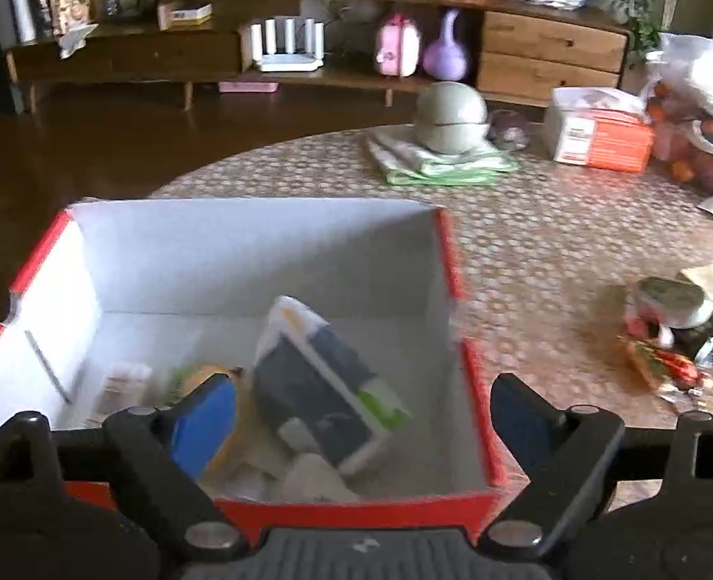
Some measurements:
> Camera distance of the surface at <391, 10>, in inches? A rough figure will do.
Roughly 66 inches
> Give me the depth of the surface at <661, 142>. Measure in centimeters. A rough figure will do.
Roughly 61 centimeters
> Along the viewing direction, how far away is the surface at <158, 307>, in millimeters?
Roughly 403 millimeters
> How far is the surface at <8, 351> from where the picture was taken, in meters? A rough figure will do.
Roughly 0.26 meters
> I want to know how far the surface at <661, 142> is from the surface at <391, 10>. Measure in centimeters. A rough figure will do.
Roughly 137 centimeters
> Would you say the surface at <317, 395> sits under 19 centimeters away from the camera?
No
